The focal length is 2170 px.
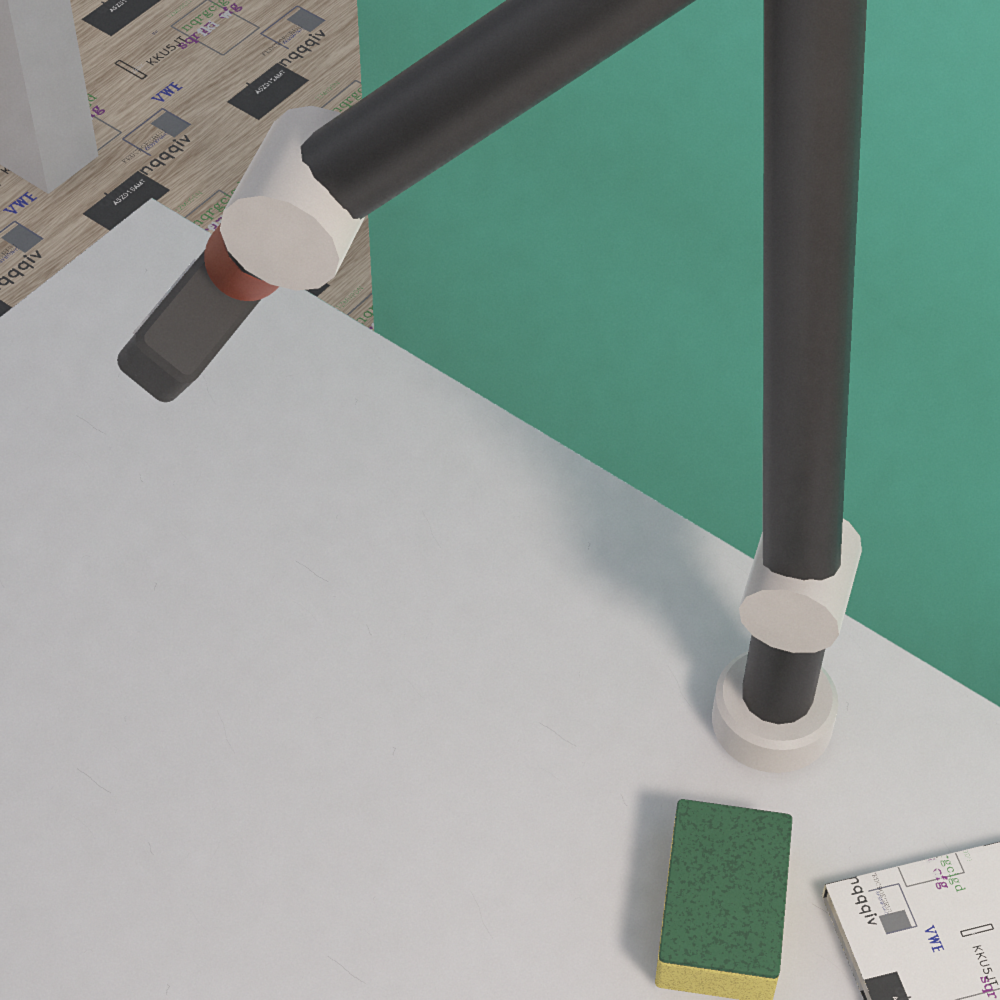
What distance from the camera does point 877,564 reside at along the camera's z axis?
181.0 centimetres

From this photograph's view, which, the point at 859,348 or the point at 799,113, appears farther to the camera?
the point at 859,348

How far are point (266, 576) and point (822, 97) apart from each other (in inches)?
24.19

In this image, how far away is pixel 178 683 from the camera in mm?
1385

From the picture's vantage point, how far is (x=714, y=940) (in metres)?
1.234

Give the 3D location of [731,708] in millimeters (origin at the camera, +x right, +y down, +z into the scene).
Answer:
(143, 129, 1336)

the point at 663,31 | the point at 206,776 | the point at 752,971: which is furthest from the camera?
the point at 663,31

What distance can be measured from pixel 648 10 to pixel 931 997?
61.9 cm

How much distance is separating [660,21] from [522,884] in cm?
57.7

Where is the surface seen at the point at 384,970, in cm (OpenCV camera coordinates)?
(-6.7, 27.4, 126.3)

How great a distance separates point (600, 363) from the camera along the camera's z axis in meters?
1.879

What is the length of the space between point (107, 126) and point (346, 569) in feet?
4.362

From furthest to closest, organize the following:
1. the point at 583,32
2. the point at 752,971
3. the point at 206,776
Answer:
the point at 206,776, the point at 752,971, the point at 583,32

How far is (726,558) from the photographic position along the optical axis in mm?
1451

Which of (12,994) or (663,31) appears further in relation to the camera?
(663,31)

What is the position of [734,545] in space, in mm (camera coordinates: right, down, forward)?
(208, 40, 1926)

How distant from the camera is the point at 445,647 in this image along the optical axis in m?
1.404

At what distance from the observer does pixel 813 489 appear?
1.153m

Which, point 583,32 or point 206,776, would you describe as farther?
point 206,776

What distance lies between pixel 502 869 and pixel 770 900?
6.46 inches

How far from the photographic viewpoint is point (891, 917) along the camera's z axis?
1270 millimetres

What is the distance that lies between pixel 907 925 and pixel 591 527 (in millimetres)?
351

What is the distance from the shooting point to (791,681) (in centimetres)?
129.2
